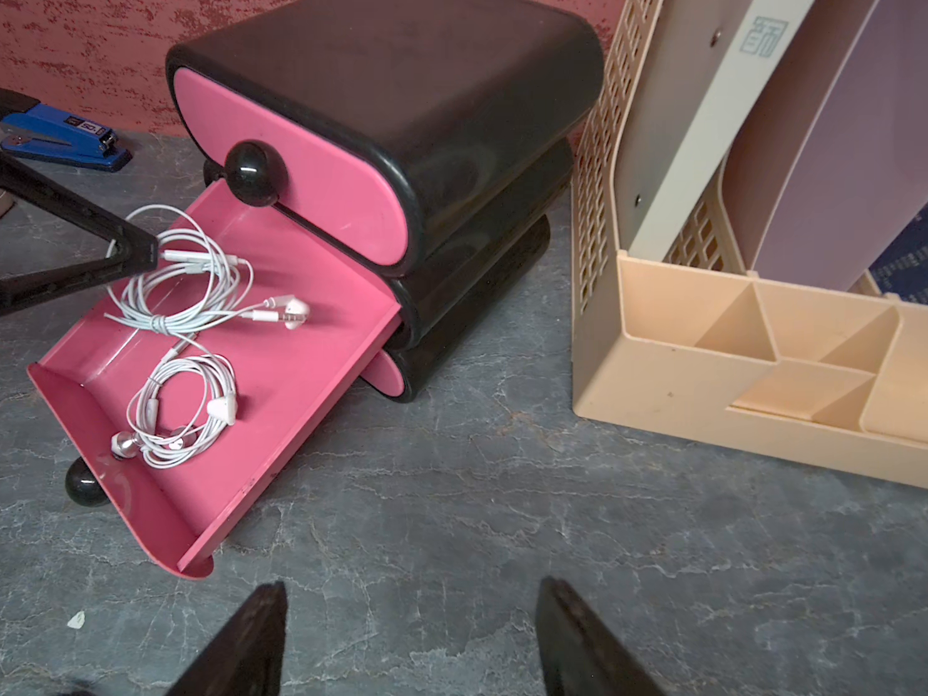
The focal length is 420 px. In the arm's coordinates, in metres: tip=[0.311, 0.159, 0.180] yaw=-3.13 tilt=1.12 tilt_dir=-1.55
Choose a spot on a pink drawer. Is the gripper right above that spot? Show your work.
Pink drawer: at (308, 351)
Spot straight below the gripper: (410, 670)
Offset right in the image ≈ -0.066 m
Offset up in the image ≈ 0.154 m
Image right, in the arm's axes = (cos(yaw), sin(yaw)) = (cos(-3.13), sin(-3.13)) = (-1.000, -0.012)
Image up, in the arm's axes = (-sin(yaw), cos(yaw)) = (0.012, -1.000)
Move = offset right × image right + offset up × image up = -0.066 × (-1.000, -0.012) + 0.154 × (0.012, -1.000) = (0.068, -0.153) m
Target = tip + move = (0.311, 0.159) + (0.068, -0.153) = (0.379, 0.006) m
Length of the move = √(0.068² + (-0.153)²) = 0.167 m
Lined up (within 0.02 m)? 0.167 ≥ 0.02, so no
